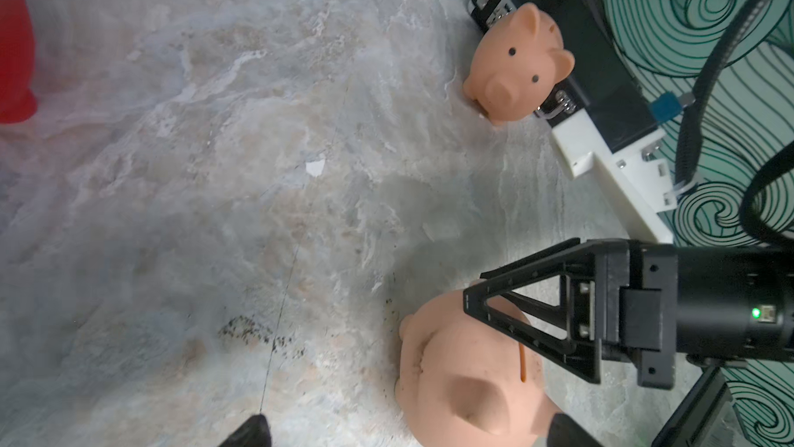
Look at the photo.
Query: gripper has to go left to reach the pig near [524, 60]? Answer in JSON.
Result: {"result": false}
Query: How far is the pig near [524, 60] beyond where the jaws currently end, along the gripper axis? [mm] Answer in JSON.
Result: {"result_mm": 315}
